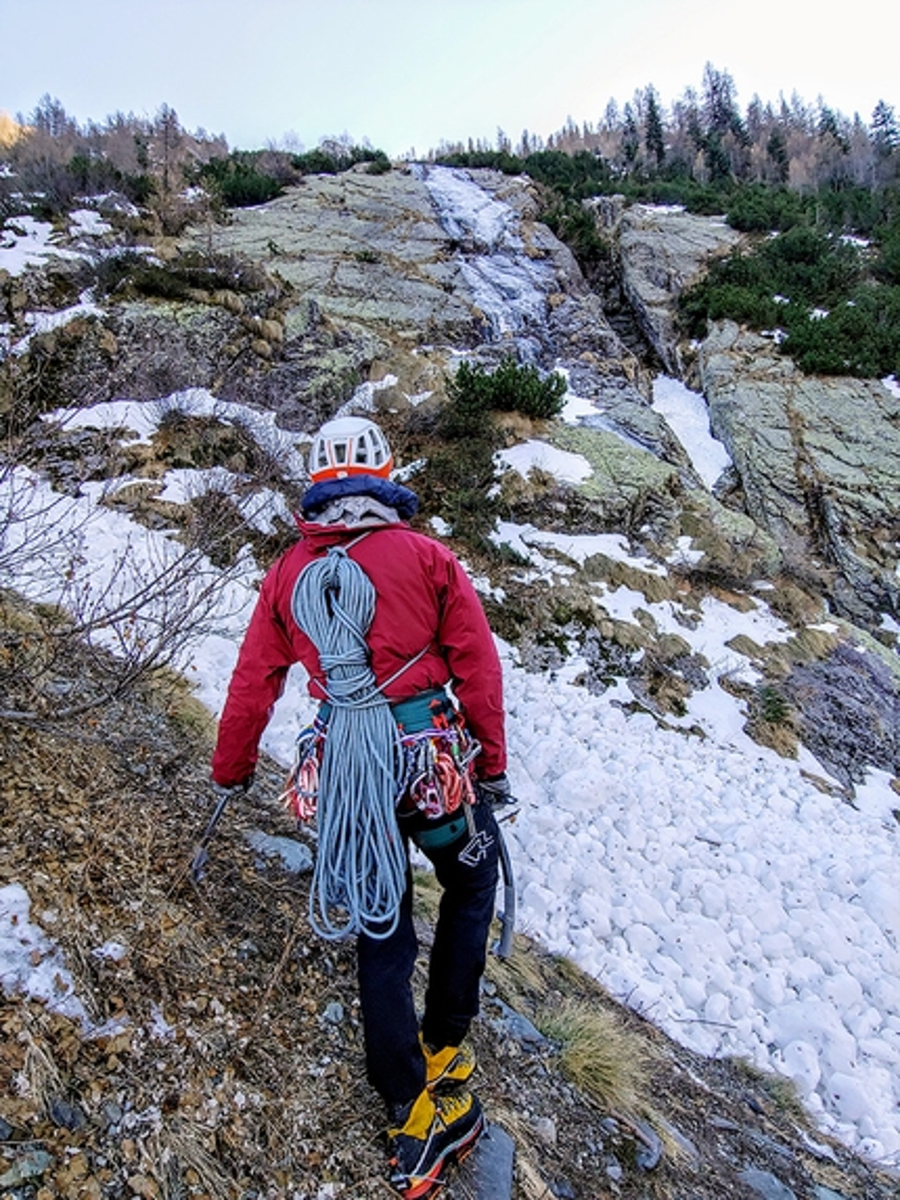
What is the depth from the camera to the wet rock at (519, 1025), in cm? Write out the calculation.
Edge pixels: (492, 1005), (547, 1043)
True span parallel to the image plane ~ 29.4 cm
Span in the image = sqrt((547 - 492)**2 + (1043 - 1005)**2) = 67 px
Focal length ~ 680 px
Distance = focal length * true span / span in the image = 680 * 29.4 / 67 = 298.4 cm
